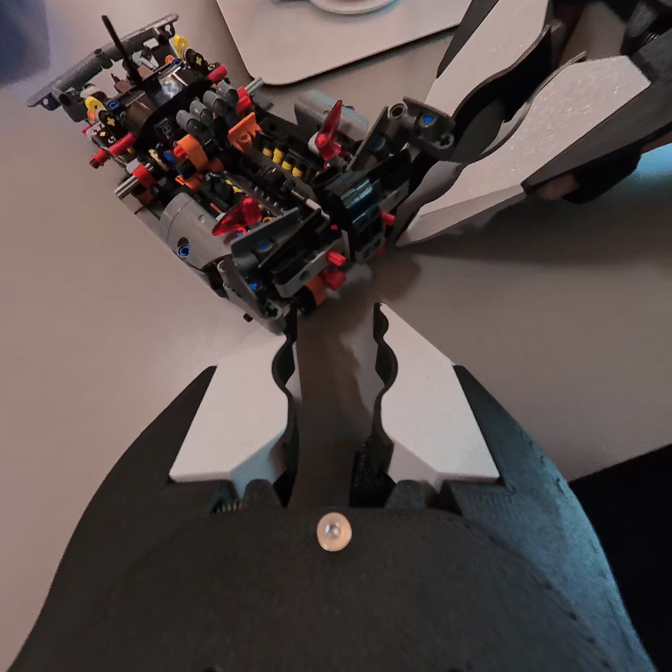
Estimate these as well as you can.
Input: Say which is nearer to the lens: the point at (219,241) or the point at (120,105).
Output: the point at (219,241)
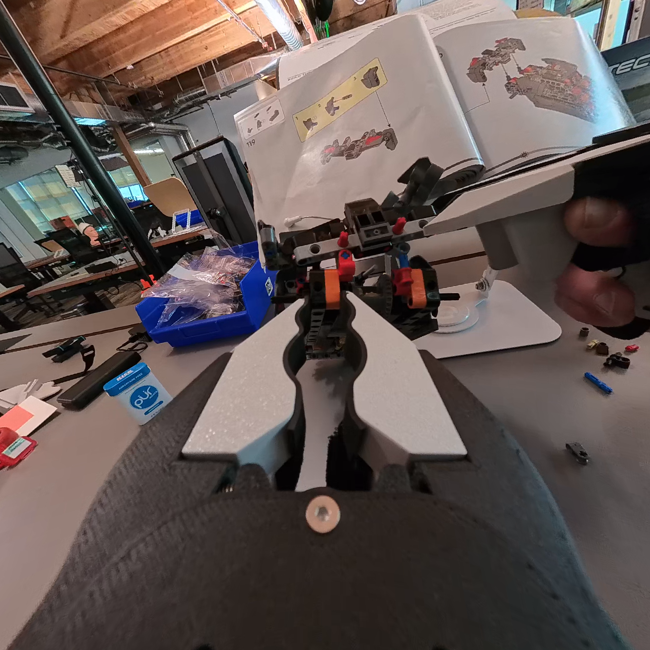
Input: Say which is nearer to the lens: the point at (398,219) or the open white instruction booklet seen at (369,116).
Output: the point at (398,219)
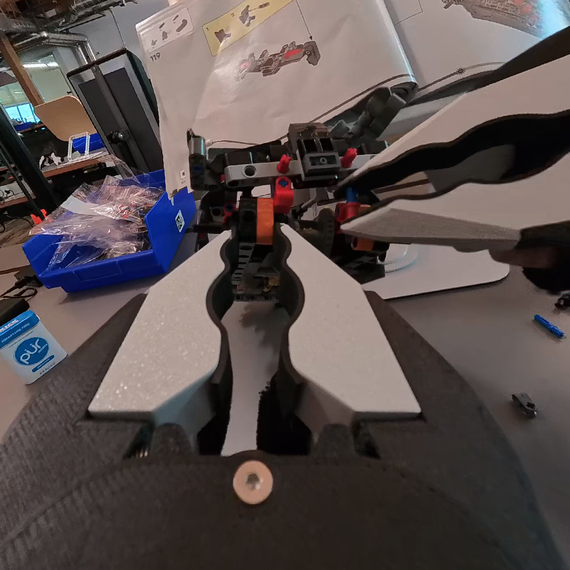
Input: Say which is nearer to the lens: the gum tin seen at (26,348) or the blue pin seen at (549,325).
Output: the blue pin
